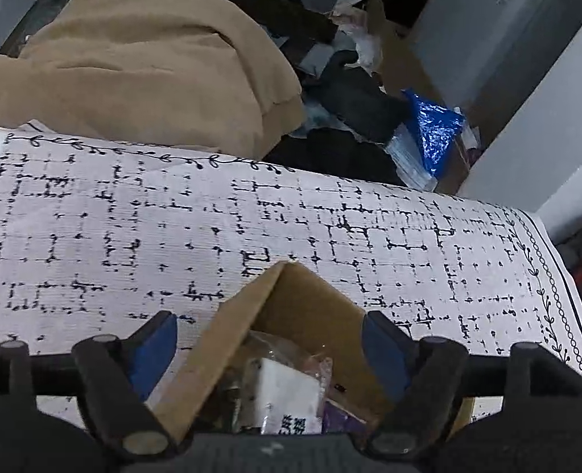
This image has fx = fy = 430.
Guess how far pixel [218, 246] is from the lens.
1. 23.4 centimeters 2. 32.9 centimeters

2

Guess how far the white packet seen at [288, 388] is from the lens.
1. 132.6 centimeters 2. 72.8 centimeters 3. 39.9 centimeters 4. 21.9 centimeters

4

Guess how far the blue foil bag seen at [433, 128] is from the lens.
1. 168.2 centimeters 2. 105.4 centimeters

2

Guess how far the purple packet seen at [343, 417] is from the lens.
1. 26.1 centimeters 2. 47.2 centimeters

1

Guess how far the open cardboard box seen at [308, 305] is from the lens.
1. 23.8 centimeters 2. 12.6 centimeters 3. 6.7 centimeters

1

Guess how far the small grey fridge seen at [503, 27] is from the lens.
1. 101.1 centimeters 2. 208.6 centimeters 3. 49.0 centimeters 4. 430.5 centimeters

1

